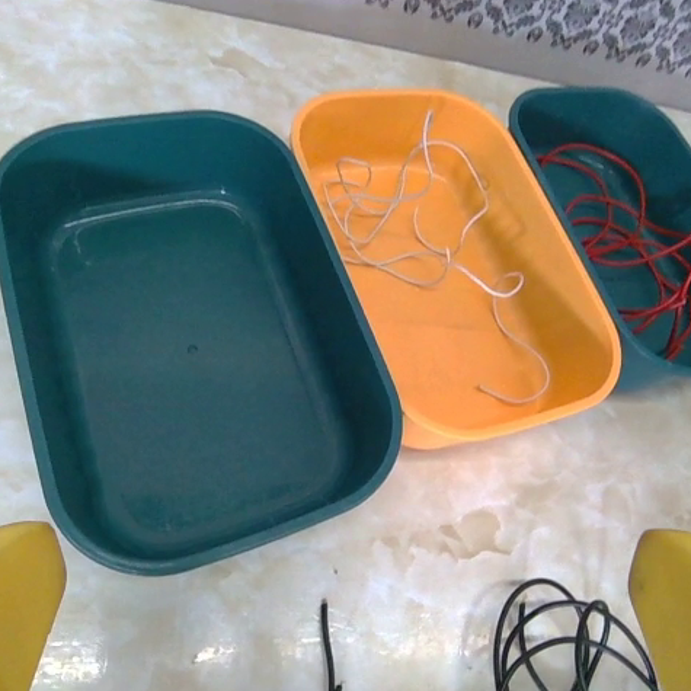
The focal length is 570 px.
Find the true width of the teal tray located at (214,410). No need to be exact.
16 centimetres

Identify the one closer to the camera: the orange plastic tray located at (444,345) or the teal tray located at (214,410).
the teal tray

How long would a straight line from the orange plastic tray located at (444,345) to the teal tray located at (214,410) be? No need to be exact.
16 centimetres

